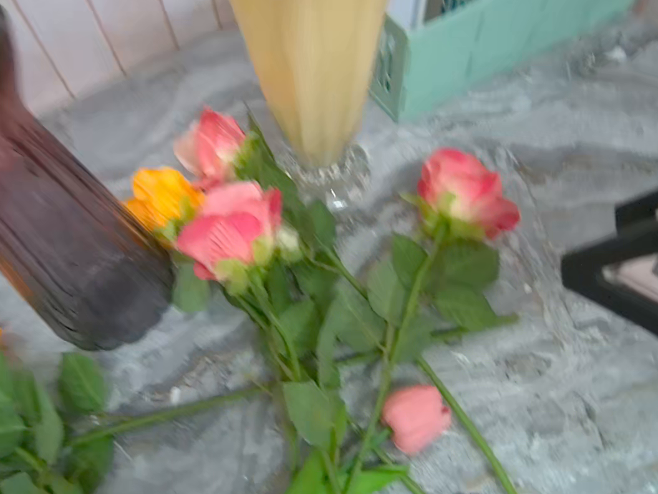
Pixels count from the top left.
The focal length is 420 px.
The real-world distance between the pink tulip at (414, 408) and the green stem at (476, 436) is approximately 49 millimetres.
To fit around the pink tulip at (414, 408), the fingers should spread 38 millimetres.
